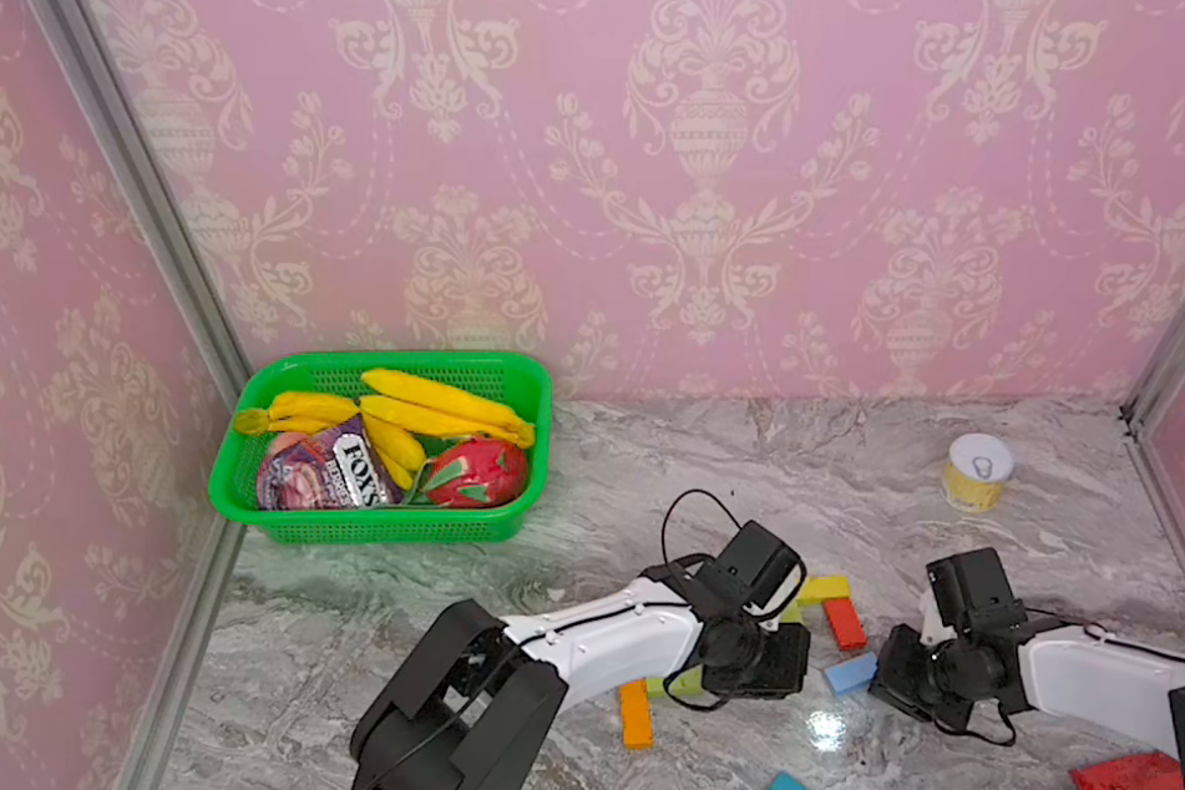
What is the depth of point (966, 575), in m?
0.790
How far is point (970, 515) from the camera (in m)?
1.127
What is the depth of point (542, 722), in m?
0.540
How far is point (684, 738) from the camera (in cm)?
94.5
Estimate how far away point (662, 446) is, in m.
1.199
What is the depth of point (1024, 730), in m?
0.947
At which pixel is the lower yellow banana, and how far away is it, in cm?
(400, 457), 111.3 cm
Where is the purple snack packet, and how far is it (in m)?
(340, 470), 1.075 m
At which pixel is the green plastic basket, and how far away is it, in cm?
(237, 475), 107.2 cm
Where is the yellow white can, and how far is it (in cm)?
(977, 464), 109.9 cm
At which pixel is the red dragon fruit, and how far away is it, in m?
(471, 472), 1.052 m
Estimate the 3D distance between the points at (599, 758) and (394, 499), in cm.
40.6
